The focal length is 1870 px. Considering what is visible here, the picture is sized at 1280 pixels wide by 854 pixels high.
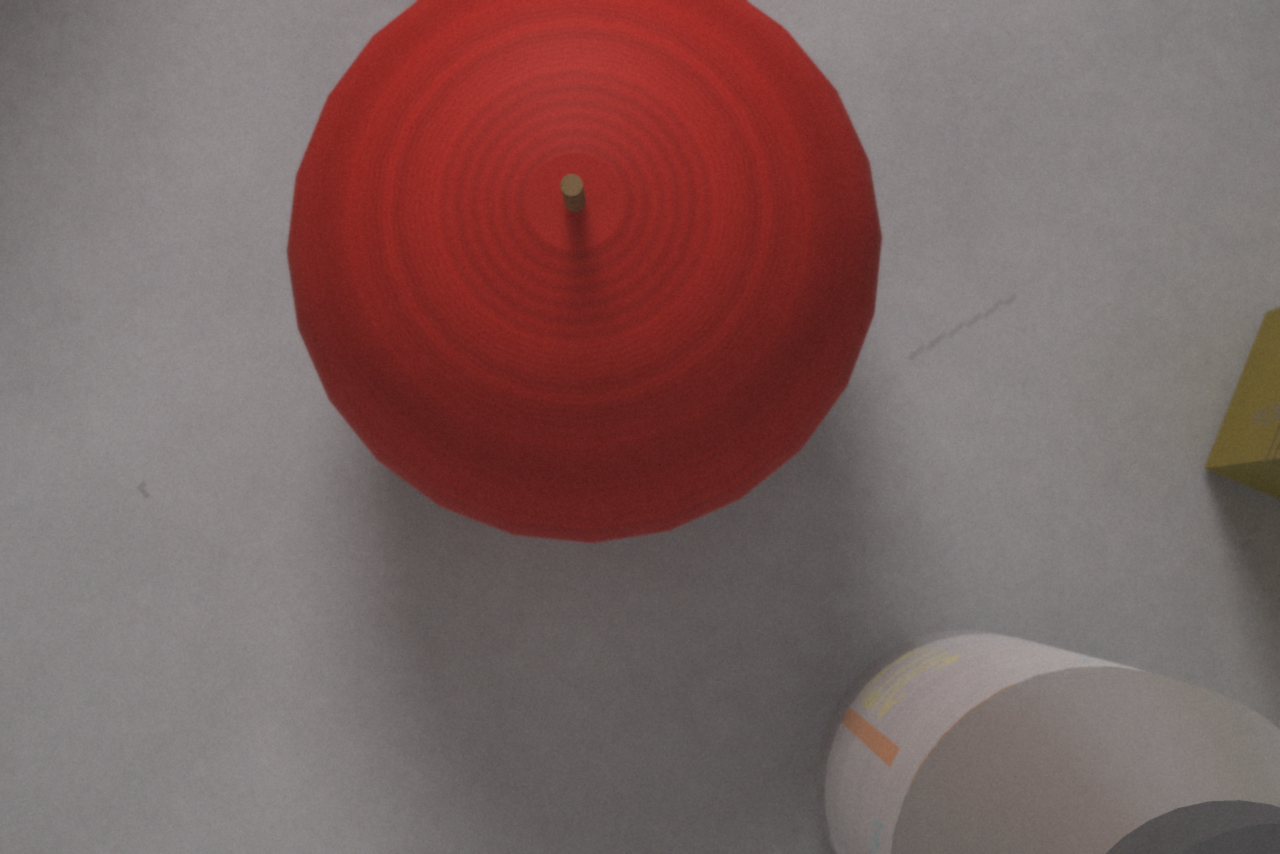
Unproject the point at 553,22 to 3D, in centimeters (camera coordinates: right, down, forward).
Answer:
(-1.0, -4.9, 22.7)

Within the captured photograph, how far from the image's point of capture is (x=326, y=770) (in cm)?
28.9

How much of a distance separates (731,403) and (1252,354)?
0.340 feet

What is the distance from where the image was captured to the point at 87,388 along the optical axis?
293mm

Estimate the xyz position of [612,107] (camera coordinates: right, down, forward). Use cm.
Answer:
(-0.3, -3.8, 22.2)

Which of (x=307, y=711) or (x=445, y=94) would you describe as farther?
(x=307, y=711)

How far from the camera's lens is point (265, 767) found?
0.29m

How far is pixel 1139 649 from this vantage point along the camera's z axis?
0.951 ft

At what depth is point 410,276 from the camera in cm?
22.4

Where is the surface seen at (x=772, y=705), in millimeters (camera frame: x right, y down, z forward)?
(20, 43, 290)

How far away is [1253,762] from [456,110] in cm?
11.6

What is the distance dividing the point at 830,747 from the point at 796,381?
68 millimetres

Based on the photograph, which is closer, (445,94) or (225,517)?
(445,94)

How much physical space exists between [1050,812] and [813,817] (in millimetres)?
120

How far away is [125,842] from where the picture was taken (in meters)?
0.29

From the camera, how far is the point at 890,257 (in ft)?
0.96

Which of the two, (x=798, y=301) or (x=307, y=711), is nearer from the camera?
(x=798, y=301)

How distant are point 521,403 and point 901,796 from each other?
0.06 m

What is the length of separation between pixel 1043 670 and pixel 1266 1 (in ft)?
0.46

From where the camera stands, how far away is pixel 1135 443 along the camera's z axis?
0.29 m

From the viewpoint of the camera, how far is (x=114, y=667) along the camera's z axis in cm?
29.0
